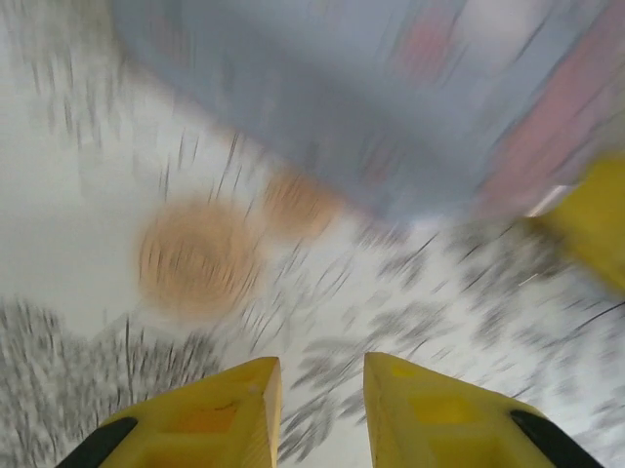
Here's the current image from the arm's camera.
**Tell me how far into the scene the counter near <79, 194> sits, measured from the camera. [mm] Just the number.**
121

**Tell me how far into the scene the surface at <23, 446> sits, measured from the camera. [mm] Just the number.**
110

**Tell me how far into the scene the surface at <147, 147> sits, measured from the camera. [mm] Just the number.**
129

**Tell me how far into the scene the surface at <201, 314> sits, measured from the camera. [mm] Just the number.**
129

